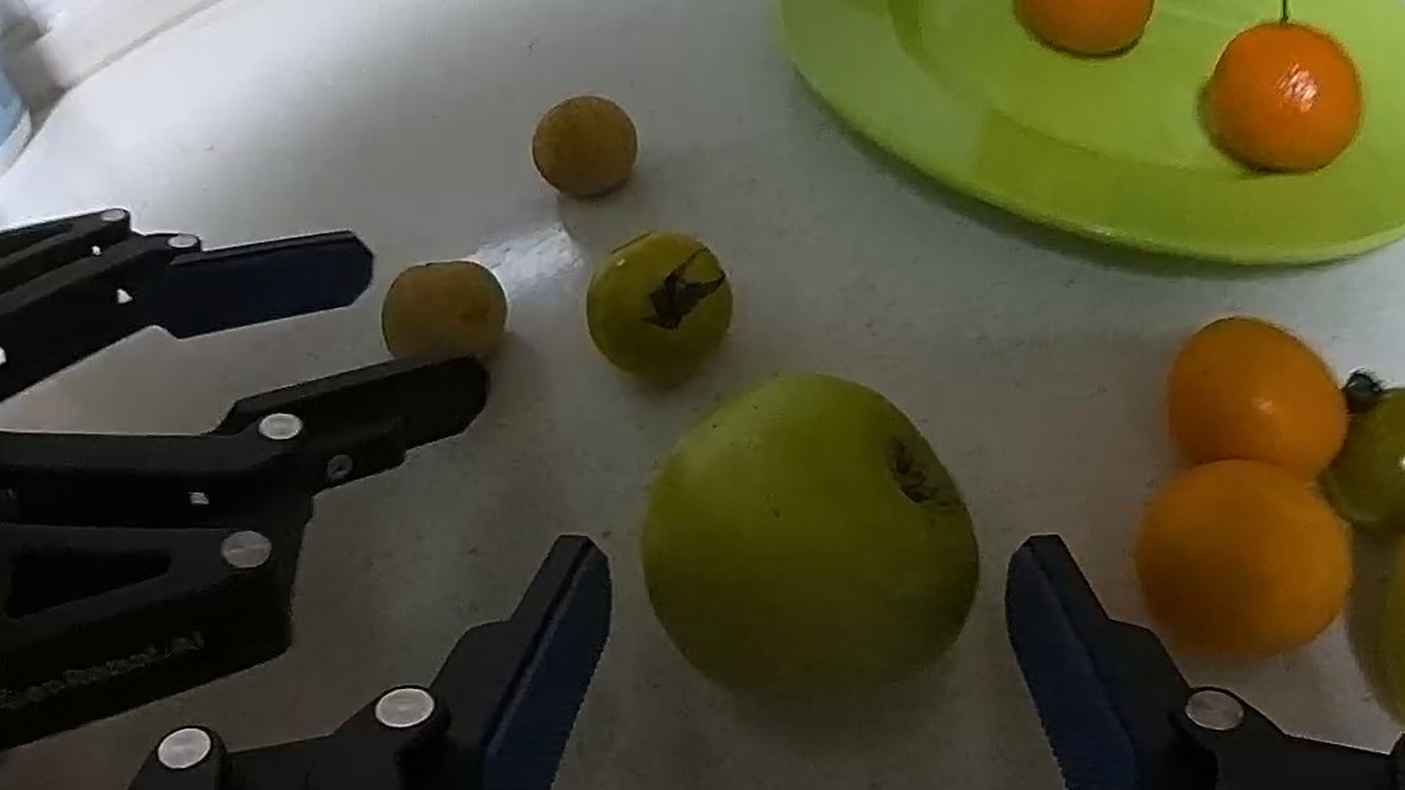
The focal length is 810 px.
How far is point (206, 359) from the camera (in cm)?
18.6
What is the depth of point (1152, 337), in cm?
16.4
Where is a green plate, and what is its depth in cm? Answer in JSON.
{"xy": [901, 30], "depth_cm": 22.5}
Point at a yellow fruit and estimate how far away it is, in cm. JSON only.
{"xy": [436, 308], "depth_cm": 15.9}
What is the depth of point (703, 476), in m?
0.107
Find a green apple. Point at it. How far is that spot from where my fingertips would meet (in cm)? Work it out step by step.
Where the fingertips would meet: pixel (814, 554), depth ≈ 12.9 cm
Green apple: pixel (807, 539), depth ≈ 9.9 cm
Ahead = object depth − fingertip depth = 9.9 − 12.9 = -3.0 cm
Right of the fingertips ≈ -0.1 cm
Down from the fingertips ≈ -1.1 cm
Straight-line distance = √(ahead² + right² + down²) = √((-3.0)² + (-0.1)² + (-1.1)²) = 3.2 cm
